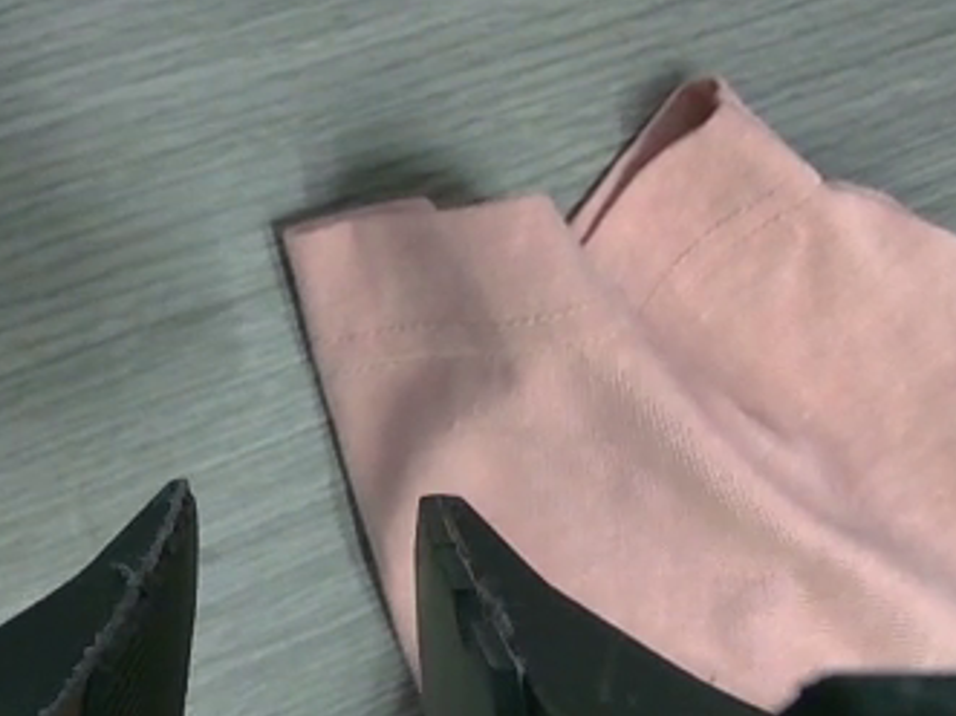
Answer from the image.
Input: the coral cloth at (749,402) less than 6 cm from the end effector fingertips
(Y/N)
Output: N
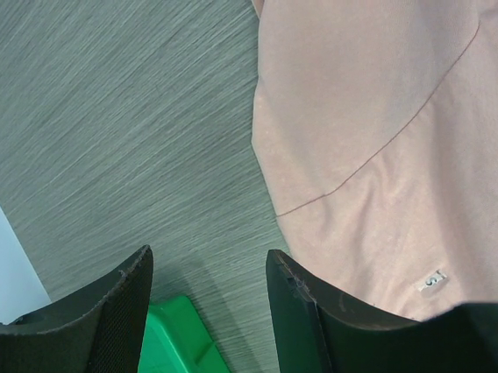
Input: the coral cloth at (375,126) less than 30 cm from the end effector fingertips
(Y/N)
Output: Y
